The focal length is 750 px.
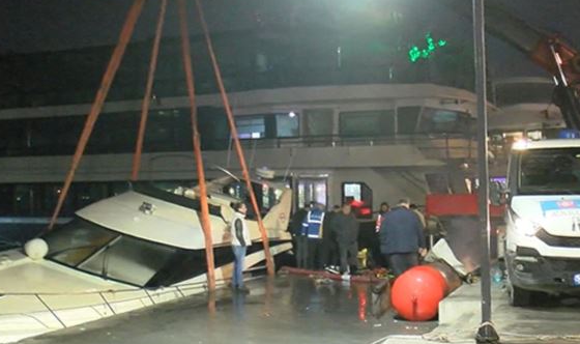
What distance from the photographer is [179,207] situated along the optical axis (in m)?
14.7

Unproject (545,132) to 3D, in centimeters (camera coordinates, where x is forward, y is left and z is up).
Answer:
(1331, -451, 71)

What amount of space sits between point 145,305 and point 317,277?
5079 millimetres

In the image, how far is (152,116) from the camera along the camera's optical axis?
3569 centimetres

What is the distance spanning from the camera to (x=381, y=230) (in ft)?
47.2

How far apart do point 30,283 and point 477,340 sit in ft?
24.8

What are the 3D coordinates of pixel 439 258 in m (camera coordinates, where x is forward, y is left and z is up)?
(13.63, -2.71, -1.56)

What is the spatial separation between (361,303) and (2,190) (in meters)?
30.8

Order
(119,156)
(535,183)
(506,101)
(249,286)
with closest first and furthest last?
(535,183), (249,286), (119,156), (506,101)

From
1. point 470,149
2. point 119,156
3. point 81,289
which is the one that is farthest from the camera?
point 119,156

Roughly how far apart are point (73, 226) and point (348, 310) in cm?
546

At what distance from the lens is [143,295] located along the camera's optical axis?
1291 centimetres

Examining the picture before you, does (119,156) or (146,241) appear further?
(119,156)

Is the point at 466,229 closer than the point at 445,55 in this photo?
Yes

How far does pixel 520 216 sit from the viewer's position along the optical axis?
964 cm

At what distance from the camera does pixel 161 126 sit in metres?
35.6

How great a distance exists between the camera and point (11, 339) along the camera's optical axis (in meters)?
10.2

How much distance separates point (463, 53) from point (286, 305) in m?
28.6

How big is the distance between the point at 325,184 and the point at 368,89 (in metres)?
4.26

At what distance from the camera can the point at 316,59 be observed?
3279 cm

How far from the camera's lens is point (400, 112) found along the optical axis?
30.7 meters

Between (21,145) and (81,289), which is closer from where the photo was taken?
(81,289)

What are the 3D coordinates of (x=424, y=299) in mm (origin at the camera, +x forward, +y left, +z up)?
(11506, -2046, -1951)
